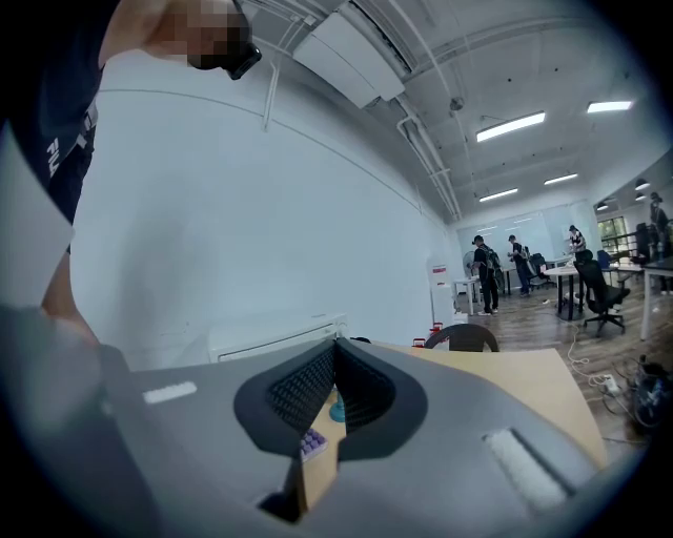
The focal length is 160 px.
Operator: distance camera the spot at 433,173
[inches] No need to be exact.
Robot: Approximately 87 inches.
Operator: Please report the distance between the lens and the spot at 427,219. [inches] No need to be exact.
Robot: Approximately 99 inches.
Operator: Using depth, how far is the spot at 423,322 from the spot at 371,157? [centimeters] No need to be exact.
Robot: Approximately 202 centimeters.
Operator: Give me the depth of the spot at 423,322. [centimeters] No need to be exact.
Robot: Approximately 174 centimeters.
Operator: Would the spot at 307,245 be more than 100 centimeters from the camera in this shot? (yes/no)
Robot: No.
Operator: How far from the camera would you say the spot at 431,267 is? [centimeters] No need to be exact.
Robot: Approximately 209 centimeters.
